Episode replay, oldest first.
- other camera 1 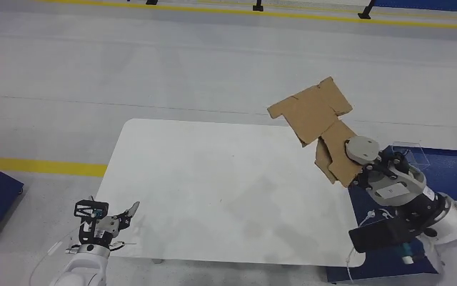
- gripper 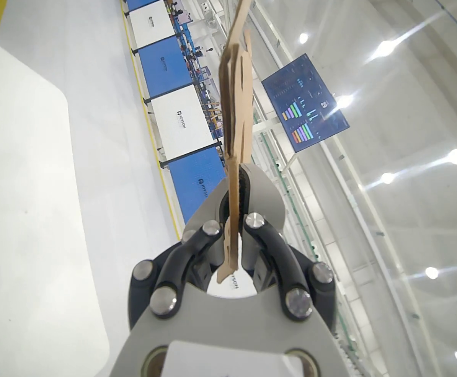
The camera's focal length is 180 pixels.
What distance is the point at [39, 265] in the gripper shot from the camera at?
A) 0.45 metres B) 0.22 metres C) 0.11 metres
A
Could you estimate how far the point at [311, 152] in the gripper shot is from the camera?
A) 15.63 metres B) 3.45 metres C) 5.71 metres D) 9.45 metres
C
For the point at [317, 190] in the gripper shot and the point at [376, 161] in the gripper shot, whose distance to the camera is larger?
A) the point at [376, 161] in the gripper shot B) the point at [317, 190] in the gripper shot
B
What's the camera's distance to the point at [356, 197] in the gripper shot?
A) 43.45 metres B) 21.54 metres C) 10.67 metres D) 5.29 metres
D
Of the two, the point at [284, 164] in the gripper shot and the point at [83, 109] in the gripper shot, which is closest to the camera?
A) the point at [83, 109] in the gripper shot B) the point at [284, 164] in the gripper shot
A
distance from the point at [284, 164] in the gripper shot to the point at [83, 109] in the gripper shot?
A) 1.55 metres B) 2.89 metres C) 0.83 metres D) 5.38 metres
D
